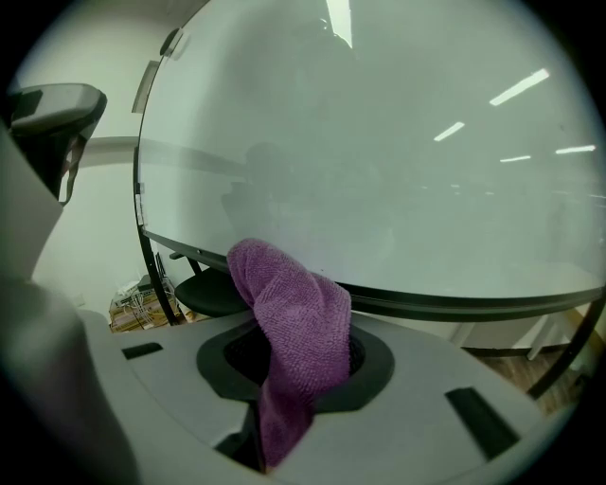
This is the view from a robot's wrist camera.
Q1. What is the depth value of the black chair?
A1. 674 millimetres

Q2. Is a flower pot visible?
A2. no

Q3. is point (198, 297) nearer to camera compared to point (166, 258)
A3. yes

